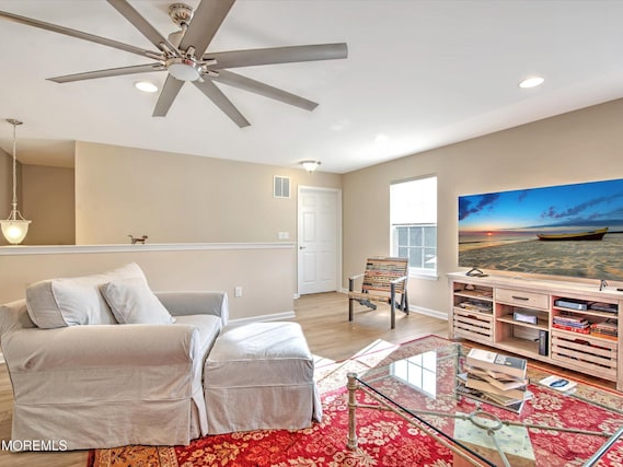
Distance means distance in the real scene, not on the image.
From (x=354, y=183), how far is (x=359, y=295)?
249 cm

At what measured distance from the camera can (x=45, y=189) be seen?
508 centimetres

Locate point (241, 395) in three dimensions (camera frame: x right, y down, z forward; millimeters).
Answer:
(-412, 951, 1814)

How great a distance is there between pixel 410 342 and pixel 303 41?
293 centimetres

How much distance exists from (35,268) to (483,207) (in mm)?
4769

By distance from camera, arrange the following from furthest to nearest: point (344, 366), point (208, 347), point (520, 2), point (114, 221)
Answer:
point (114, 221) → point (344, 366) → point (208, 347) → point (520, 2)

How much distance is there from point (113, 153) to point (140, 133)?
0.77 metres

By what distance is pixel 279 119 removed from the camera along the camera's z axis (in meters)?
3.20

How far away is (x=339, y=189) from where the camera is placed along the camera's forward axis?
6078mm

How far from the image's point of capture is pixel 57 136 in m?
3.63

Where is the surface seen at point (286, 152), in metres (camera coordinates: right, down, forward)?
(-0.37, -1.17, 4.48)

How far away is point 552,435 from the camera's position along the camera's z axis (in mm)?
1510

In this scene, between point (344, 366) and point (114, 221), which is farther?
point (114, 221)

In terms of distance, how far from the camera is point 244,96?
2.64m

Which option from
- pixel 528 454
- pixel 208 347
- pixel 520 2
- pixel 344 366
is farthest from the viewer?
pixel 344 366

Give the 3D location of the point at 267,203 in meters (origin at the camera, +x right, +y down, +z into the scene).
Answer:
(-0.75, -0.51, 5.28)

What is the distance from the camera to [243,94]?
2594 mm

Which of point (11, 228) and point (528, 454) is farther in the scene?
point (11, 228)

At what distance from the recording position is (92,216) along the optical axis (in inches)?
157

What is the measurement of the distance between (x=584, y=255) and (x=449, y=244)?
1409 millimetres

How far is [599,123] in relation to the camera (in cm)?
284

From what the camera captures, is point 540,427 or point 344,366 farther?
point 344,366

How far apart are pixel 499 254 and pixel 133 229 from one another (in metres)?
4.62
